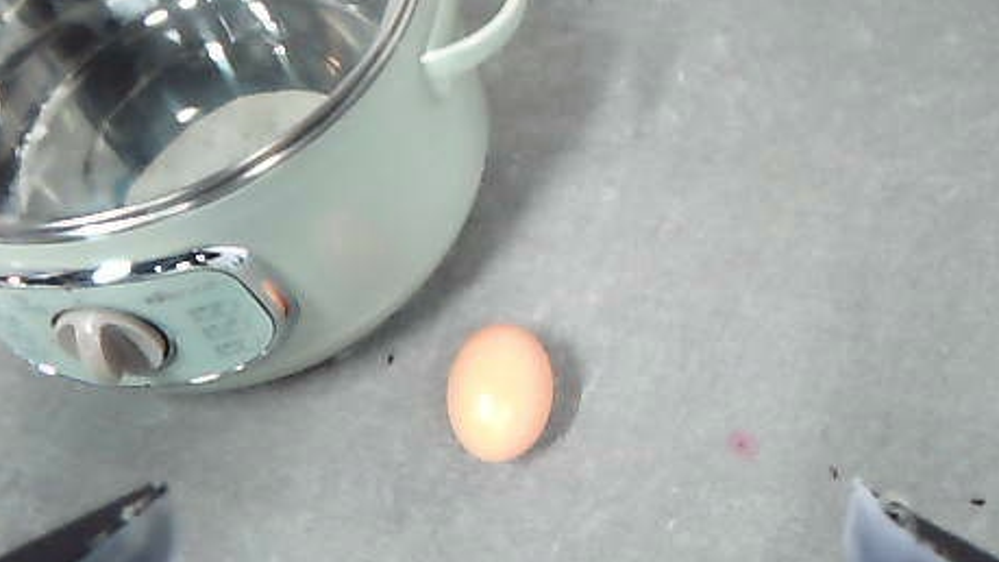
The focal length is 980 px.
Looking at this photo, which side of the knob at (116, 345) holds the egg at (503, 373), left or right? right
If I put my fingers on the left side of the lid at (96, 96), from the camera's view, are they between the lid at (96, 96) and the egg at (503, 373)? no
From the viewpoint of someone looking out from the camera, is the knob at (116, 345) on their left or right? left
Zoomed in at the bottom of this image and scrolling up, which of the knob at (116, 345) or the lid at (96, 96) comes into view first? the knob
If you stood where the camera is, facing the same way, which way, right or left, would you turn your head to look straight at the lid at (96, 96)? left
